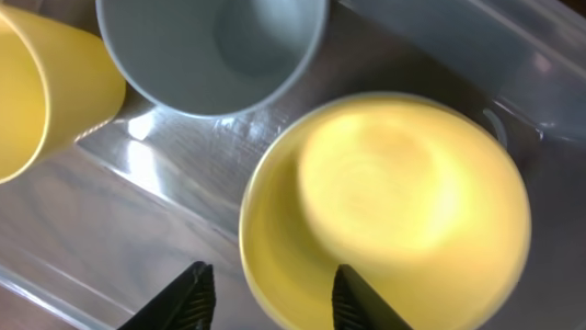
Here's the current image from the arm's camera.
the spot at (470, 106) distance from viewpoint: 8.1 inches
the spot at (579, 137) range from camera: 8.2 inches
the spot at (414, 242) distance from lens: 7.9 inches
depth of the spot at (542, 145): 8.3 inches
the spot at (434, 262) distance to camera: 7.6 inches
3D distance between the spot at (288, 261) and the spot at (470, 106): 5.3 inches
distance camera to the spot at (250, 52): 7.9 inches
